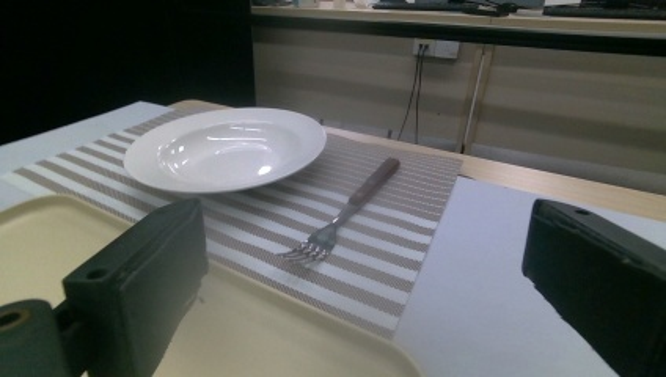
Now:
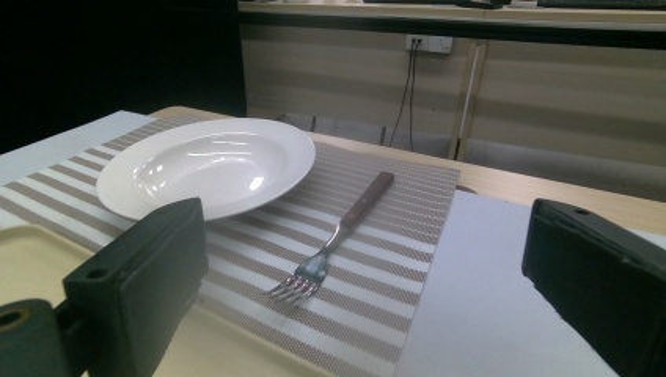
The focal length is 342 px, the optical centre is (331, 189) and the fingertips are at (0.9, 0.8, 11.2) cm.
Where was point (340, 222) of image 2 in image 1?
[348, 200]
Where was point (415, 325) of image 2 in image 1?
[417, 287]
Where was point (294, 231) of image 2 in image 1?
[305, 207]
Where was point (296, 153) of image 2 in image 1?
[307, 139]
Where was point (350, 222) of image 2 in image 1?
[357, 201]
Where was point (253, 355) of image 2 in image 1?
[269, 306]
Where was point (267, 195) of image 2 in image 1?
[281, 172]
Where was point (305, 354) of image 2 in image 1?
[316, 305]
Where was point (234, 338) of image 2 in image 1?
[252, 291]
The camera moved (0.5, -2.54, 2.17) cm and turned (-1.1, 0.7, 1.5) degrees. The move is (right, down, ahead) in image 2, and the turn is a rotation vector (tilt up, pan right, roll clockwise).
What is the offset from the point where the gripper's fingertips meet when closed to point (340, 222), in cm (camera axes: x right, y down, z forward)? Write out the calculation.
Same point in image 1: (348, 200)
Lens distortion: small
Without the rotation = (348, 200) rotated by (1.1, -0.7, -1.5) degrees = (344, 193)
Parallax in y = 193 − 222 = -29 px
Pixels from centre = 193 − 189 = 4 px
Depth = (focal length × move down − pixels from centre × move ahead) / parallax = (342 × (-2.54) − 4 × 2.17) / (-29) = (-868.68 − 8.68) / (-29) = -877.36 / (-29) = 30.3 cm
Right of the camera = (x − centre x) × depth / focal length = (340 − 331) × 30.3 / 342 = 0.8 cm
Down from the camera = (y − centre y) × depth / focal length = (222 − 189) × 30.3 / 342 = 2.9 cm
Offset = (right, down, depth) − fingertips = (0.8, 2.9, 30.3) − (0.9, 0.8, 11.2) = (-0.1, 2.1, 19.1) cm
Would closing now pinch that exact spot? no
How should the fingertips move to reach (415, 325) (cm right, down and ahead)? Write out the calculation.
Same point in image 1: (417, 287)
Lens distortion: small
Without the rotation = (417, 287) rotated by (1.1, -0.7, -1.5) degrees = (415, 277)
Parallax in y = 277 − 325 = -48 px
Pixels from centre = 277 − 189 = 88 px
Depth = (focal length × move down − pixels from centre × move ahead) / parallax = (342 × (-2.54) − 88 × 2.17) / (-48) = (-868.68 − 190.96) / (-48) = -1059.64 / (-48) = 22.1 cm
Right of the camera = (x − centre x) × depth / focal length = (415 − 331) × 22.1 / 342 = 5.4 cm
Down from the camera = (y − centre y) × depth / focal length = (325 − 189) × 22.1 / 342 = 8.8 cm
Offset = (right, down, depth) − fingertips = (5.4, 8.8, 22.1) − (0.9, 0.8, 11.2) = (4.5, 8.0, 10.9) cm
Would closing now pinch that exact spot? no
